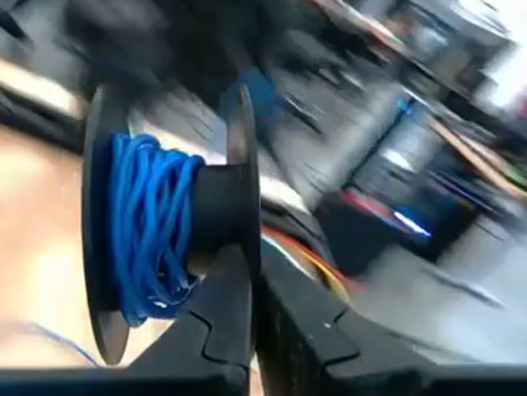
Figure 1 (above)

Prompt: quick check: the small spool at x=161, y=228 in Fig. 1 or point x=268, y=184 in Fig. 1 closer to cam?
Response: The small spool at x=161, y=228 in Fig. 1.

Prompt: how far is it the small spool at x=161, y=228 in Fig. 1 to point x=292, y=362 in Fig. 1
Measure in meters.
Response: 0.056 m.

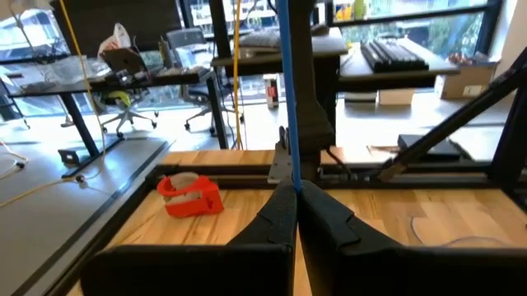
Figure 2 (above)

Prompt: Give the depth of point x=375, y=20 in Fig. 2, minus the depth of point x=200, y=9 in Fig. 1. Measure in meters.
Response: 2.185 m.

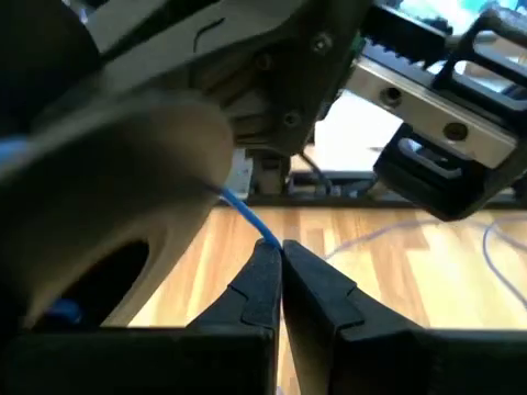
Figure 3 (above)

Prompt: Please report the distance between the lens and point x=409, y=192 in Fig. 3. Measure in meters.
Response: 0.127 m.

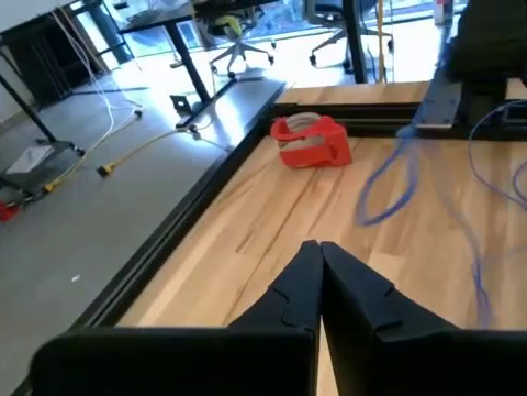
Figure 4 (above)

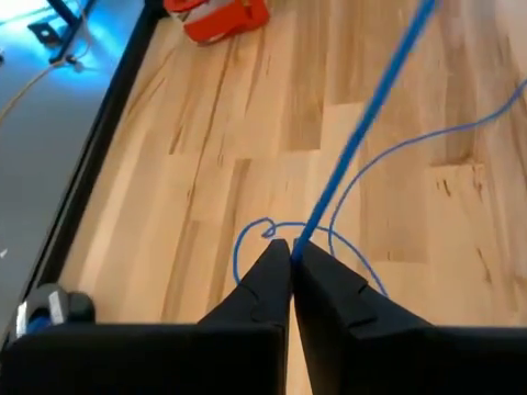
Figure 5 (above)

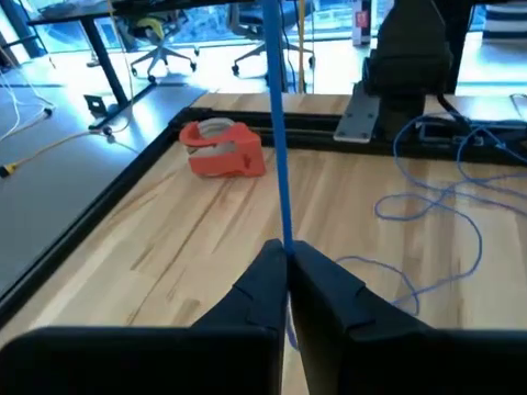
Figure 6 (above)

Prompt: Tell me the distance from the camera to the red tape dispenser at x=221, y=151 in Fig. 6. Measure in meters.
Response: 0.485 m.

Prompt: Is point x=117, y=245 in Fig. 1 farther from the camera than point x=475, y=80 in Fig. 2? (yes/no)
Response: No.

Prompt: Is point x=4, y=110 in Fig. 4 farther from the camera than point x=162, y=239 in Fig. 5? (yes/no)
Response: Yes.

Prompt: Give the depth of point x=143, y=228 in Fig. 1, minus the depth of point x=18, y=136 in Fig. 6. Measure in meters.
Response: -2.653 m.

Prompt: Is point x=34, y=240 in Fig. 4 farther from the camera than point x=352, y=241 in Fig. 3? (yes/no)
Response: Yes.

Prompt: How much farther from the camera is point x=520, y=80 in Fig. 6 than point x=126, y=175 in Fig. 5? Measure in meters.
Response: 1.742 m.

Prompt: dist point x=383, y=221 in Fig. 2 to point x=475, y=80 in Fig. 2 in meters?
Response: 2.956 m.

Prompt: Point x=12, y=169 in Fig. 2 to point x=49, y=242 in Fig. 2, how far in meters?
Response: 1.250 m.

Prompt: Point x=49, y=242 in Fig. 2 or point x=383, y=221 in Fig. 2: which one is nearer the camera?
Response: Point x=383, y=221 in Fig. 2.

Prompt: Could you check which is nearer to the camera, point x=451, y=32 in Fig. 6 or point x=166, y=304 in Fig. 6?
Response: Point x=166, y=304 in Fig. 6.

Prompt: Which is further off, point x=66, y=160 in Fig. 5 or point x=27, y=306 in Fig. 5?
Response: Point x=66, y=160 in Fig. 5.

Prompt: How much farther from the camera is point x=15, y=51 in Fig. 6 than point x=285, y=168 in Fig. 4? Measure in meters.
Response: 3.412 m.

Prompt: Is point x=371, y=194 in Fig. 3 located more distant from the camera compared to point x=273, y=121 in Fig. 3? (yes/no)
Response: Yes.

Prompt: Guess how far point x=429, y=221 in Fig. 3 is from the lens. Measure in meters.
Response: 0.509 m.

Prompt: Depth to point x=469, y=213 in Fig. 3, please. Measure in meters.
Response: 0.122 m.

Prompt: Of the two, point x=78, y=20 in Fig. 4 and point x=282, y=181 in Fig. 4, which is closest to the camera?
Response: Point x=282, y=181 in Fig. 4.

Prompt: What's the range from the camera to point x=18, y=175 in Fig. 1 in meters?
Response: 0.490 m.

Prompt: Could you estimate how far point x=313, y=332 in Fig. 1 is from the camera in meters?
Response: 0.066 m.

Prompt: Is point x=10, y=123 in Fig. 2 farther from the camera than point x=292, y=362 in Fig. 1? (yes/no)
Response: Yes.

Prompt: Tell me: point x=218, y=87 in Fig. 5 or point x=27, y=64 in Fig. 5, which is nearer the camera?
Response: Point x=218, y=87 in Fig. 5.

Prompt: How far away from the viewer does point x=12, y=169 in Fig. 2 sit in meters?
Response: 2.279 m.

